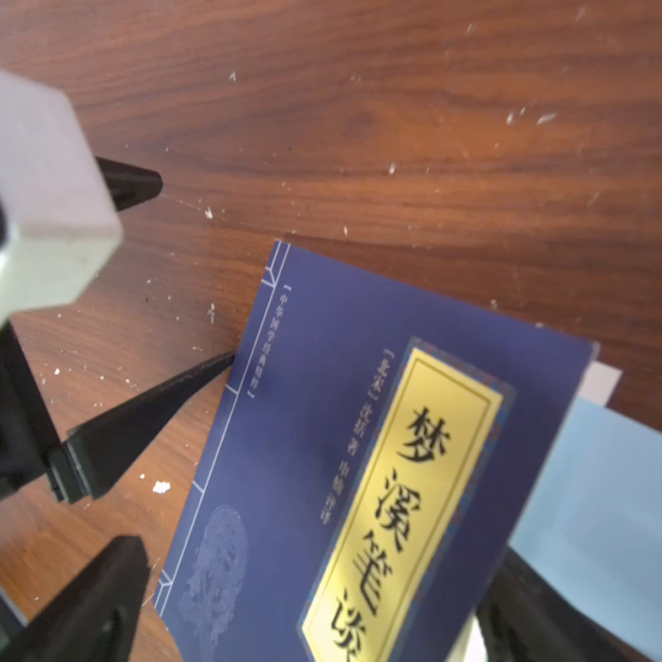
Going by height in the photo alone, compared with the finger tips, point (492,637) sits lower.
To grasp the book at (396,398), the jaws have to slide right.
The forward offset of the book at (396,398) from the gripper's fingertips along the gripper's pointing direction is 0.03 meters.
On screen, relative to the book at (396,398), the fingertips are lower.
